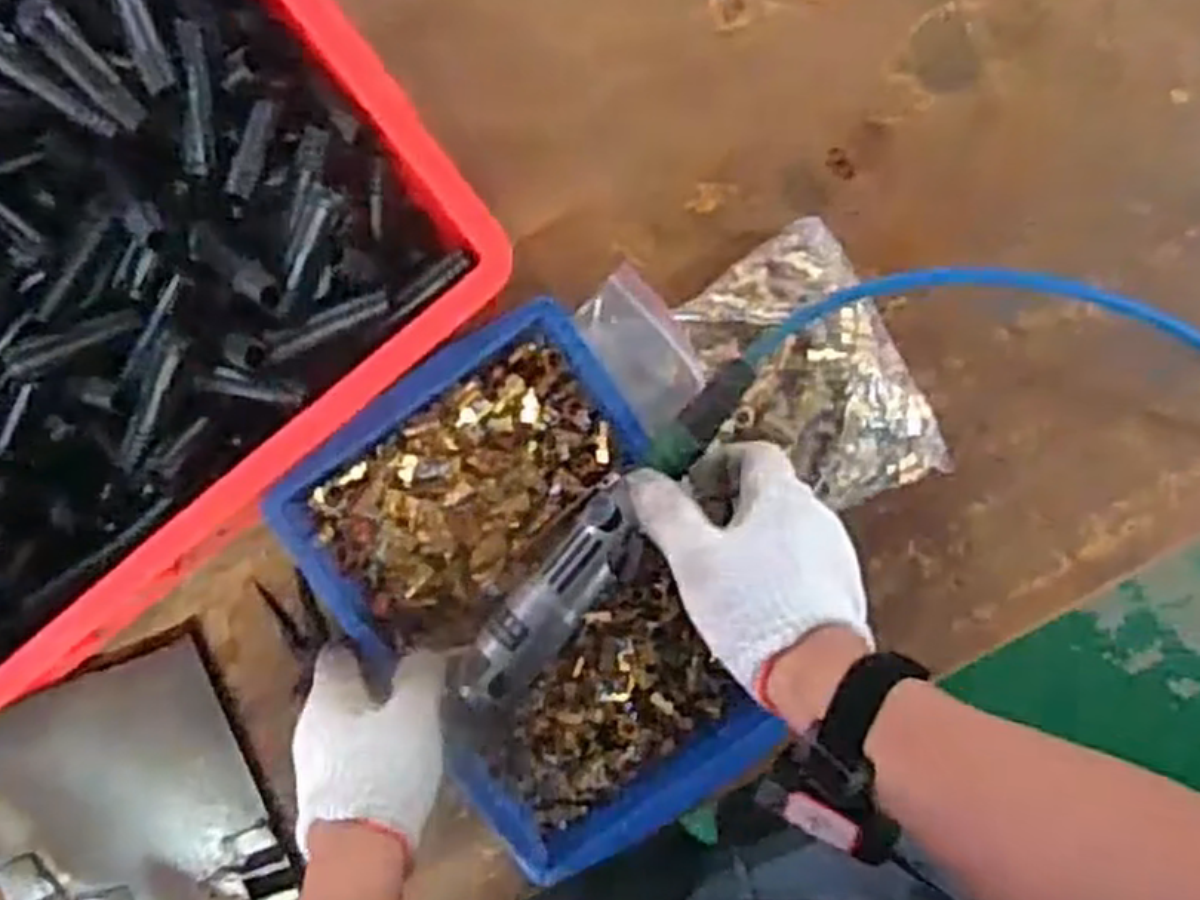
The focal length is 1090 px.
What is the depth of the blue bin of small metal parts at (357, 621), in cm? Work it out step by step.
Opposite edges: (389, 386), (668, 824)
Physical span ≈ 31.7 cm
Span in pixels = sqrt((668 - 389)^2 + (824 - 386)^2) = 519 px
Distance from the camera = focal length * physical span / span in pixels = 1090 * 31.7 / 519 = 66.6 cm
